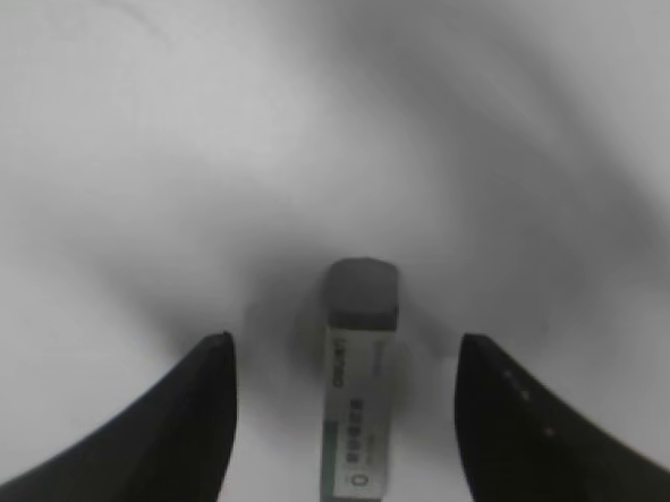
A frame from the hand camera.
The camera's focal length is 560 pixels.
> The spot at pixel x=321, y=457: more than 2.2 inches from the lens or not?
yes
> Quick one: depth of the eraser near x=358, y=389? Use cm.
Roughly 12.9 centimetres.
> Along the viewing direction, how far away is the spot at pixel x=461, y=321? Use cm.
Maybe 13.3 centimetres.
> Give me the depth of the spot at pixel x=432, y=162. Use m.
Roughly 0.120 metres.
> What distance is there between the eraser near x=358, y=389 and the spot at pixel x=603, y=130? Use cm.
approx 7.7 centimetres
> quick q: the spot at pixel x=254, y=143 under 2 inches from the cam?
no
